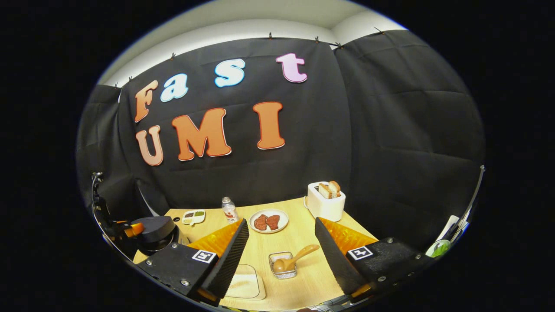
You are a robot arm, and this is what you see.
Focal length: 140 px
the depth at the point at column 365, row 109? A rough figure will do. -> 69 cm
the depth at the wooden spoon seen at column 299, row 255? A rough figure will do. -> 26 cm
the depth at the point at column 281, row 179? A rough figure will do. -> 83 cm
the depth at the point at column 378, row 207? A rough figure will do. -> 65 cm
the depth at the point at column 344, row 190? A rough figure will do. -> 93 cm
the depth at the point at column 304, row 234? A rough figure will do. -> 50 cm
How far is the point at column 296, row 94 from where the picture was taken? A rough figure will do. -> 74 cm
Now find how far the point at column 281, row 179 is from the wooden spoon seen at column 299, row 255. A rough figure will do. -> 59 cm
